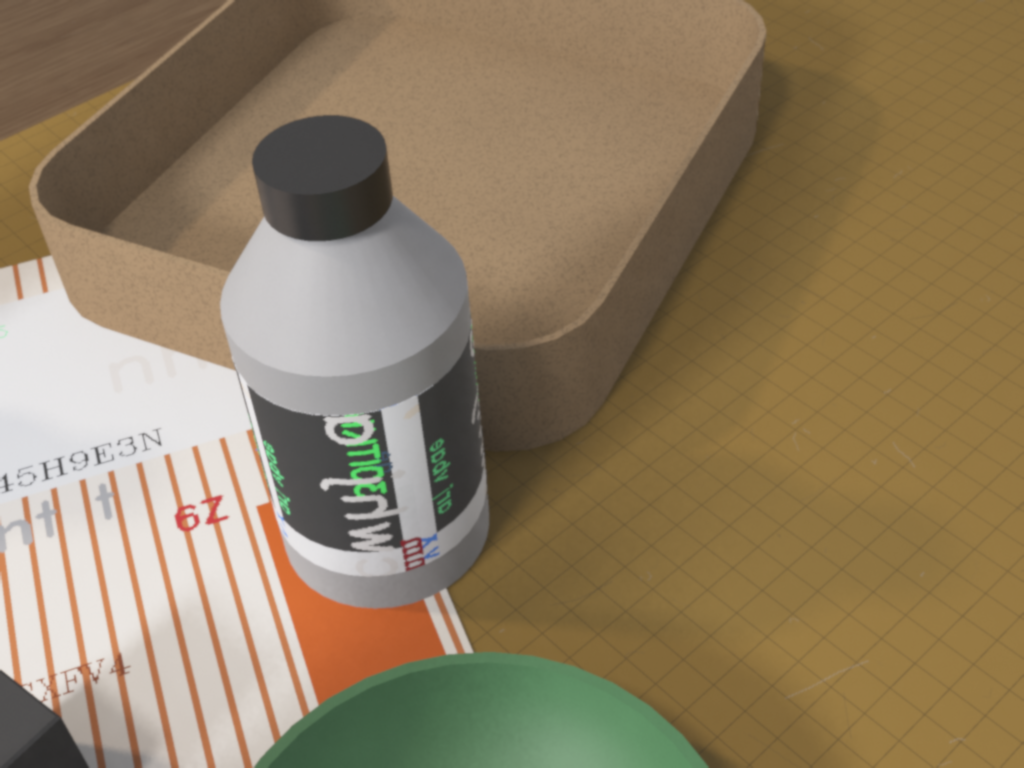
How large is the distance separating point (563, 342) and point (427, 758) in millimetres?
123

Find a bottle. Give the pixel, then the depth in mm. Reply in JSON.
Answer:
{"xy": [357, 371], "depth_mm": 299}

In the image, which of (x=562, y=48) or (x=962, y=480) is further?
(x=562, y=48)

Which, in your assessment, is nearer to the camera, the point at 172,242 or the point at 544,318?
the point at 544,318

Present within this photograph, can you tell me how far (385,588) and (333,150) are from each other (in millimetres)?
126

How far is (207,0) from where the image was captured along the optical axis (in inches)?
95.08

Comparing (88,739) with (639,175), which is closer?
(88,739)

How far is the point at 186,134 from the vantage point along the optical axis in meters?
0.514

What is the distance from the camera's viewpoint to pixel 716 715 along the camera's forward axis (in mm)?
337

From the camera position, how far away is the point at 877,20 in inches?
22.45

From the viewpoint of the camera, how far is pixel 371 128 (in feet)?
0.976

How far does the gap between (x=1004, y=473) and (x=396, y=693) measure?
0.195 meters

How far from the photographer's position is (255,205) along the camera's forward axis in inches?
19.32

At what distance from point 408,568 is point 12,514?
129mm

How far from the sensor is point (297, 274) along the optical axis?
0.295 meters

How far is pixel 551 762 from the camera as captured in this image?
318 mm

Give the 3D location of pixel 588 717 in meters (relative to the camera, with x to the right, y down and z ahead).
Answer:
(0.018, 0.080, 0.315)

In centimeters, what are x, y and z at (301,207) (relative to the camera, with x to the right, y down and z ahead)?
(-4.6, -3.8, 28.4)
